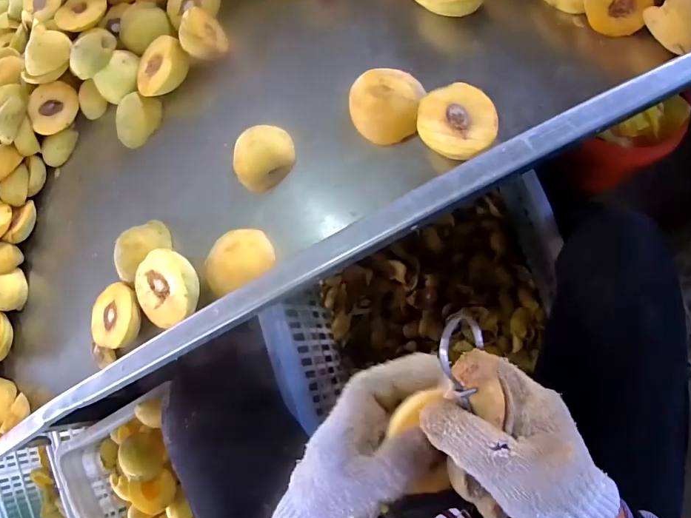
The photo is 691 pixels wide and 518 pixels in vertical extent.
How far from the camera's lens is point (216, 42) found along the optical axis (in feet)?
1.456

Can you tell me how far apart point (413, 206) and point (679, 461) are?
281mm

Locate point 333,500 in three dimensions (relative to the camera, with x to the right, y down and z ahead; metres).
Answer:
(-0.004, 0.134, 0.230)

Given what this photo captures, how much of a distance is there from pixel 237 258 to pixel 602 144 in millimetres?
454

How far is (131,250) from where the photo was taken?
407 millimetres

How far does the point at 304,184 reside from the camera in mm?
405

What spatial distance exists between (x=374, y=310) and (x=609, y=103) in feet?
1.546

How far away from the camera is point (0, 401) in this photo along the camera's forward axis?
0.471 metres

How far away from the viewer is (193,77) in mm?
474

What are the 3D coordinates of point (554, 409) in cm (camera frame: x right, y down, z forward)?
(10.8, 7.2, 20.5)

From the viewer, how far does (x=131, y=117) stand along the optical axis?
1.519 feet

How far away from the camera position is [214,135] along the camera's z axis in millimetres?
450

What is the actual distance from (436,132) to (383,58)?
11.7 cm

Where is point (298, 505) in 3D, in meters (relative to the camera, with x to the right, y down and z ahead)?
(-0.025, 0.145, 0.242)

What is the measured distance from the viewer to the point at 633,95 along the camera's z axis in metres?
0.278

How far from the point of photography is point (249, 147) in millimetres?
396
